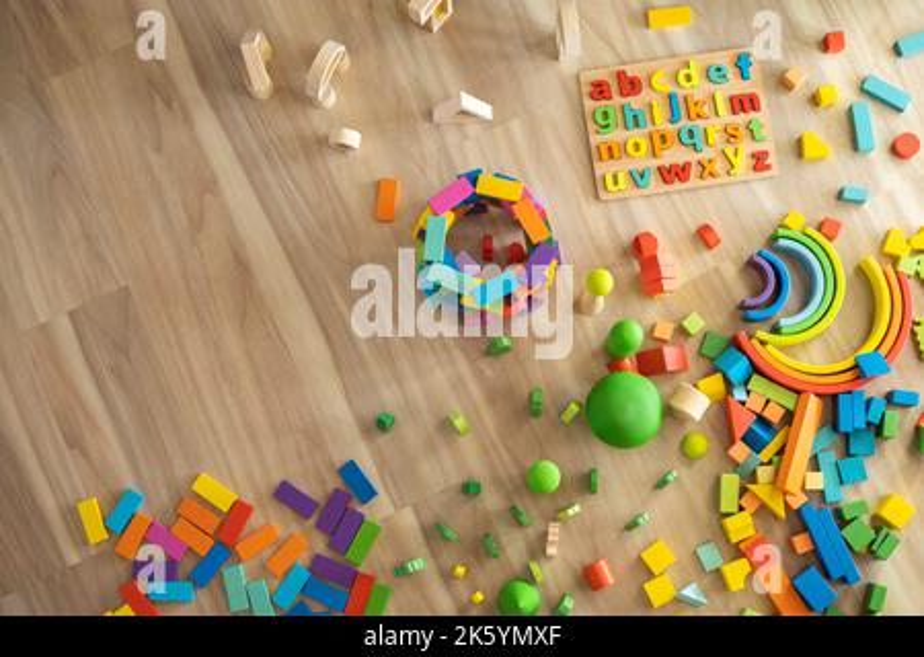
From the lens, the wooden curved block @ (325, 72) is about 2.33 m away.
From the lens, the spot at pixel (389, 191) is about 2.38 m away.
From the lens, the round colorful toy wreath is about 2.35 m away.
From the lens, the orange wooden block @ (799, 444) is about 2.29 m away.
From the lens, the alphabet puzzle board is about 2.39 m away.
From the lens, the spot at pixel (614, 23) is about 2.42 m away.
